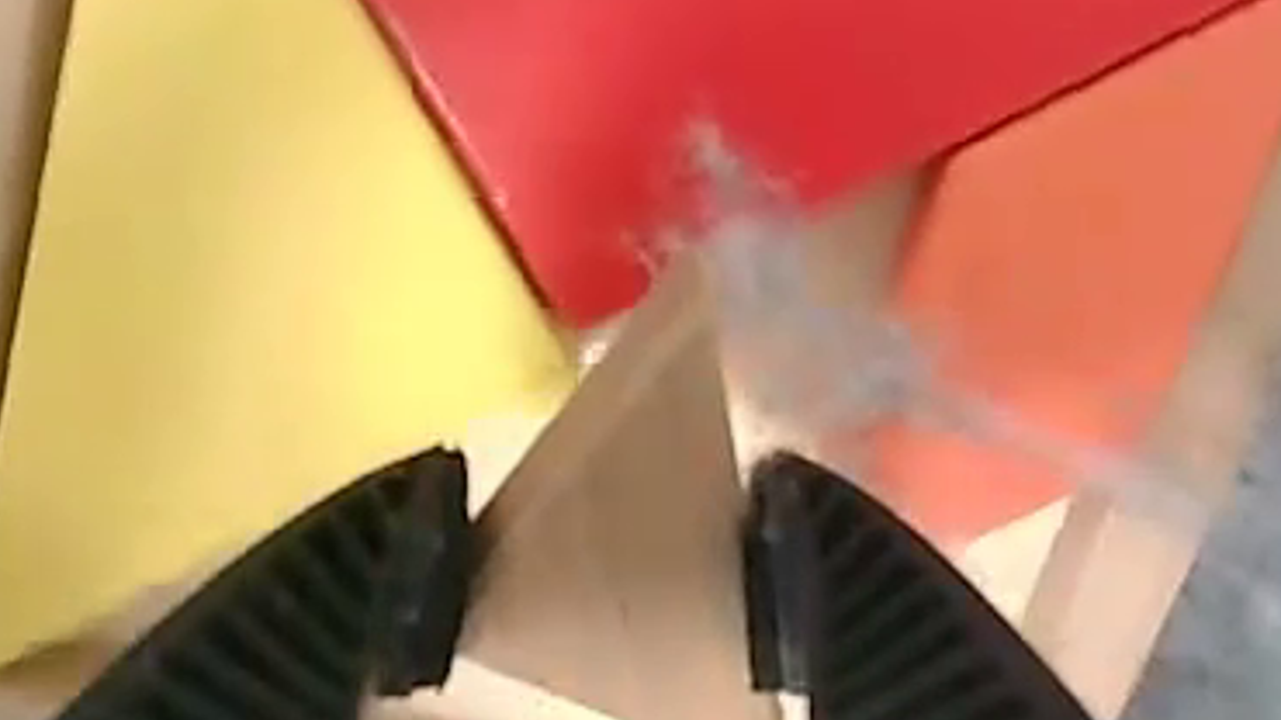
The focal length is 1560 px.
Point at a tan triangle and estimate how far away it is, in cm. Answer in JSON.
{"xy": [607, 607], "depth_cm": 12.0}
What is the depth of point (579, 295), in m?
0.139
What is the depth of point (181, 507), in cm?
15.0
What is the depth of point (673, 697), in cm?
12.2
